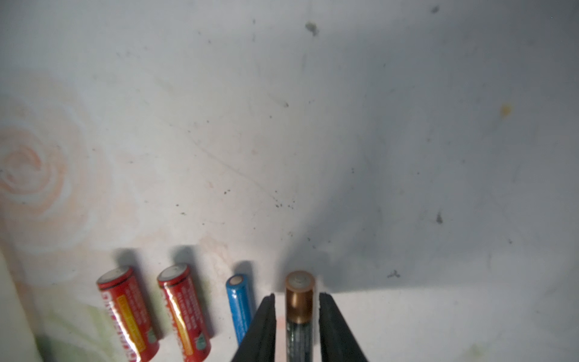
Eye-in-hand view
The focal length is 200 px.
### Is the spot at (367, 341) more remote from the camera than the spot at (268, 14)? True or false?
true

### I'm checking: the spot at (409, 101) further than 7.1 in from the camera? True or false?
false

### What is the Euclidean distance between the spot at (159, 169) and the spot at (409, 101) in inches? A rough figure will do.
4

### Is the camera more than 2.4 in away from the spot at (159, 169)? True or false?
true

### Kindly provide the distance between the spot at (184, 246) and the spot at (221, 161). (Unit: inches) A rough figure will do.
2

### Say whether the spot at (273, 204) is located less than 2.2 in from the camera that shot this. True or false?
false

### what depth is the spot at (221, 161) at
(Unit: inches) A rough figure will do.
4

